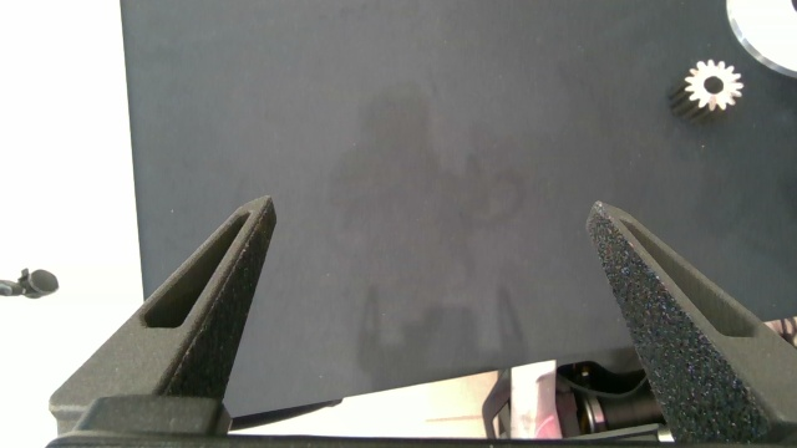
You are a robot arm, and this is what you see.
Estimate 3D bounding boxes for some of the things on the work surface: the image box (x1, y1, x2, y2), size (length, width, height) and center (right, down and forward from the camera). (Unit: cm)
small metal gear: [670, 60, 743, 121], [4.7, 4.0, 2.6], [25.2, -10.8, 33.3] cm

